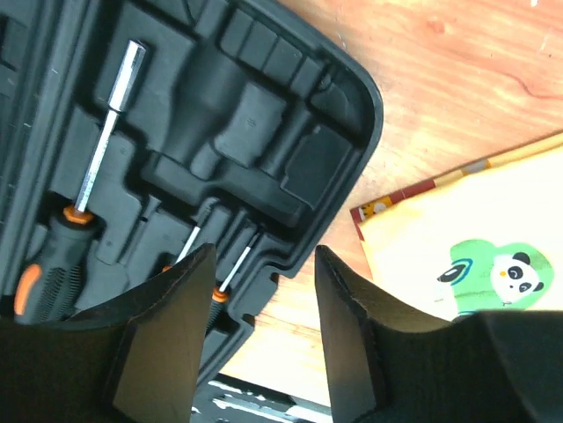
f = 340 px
[request] how far away is pixel (305, 233) from the camera in this shot
(Unit: centimetres) Roughly is fine. Return JSON.
[reply] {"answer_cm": 18}
[request] How far apart are pixel (538, 243) and pixel (282, 124) in real space, point to point (centimetres)? Roughly is fine. Return JSON.
[reply] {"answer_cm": 16}
[request] What's the distance to pixel (302, 33) from the camera position (centimetres)? Roughly is fine. Return JSON.
[reply] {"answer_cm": 14}
[request] Depth to pixel (138, 46), please. (Unit: centimetres) Roughly is fine. Return JSON.
[reply] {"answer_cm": 16}
[request] Checking: how far is pixel (138, 46) from pixel (404, 157) (centimetres)? Roughly is fine. Return JSON.
[reply] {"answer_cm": 14}
[request] Less than 10 cm between the lens and pixel (282, 124)? Return JSON.
[reply] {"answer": false}
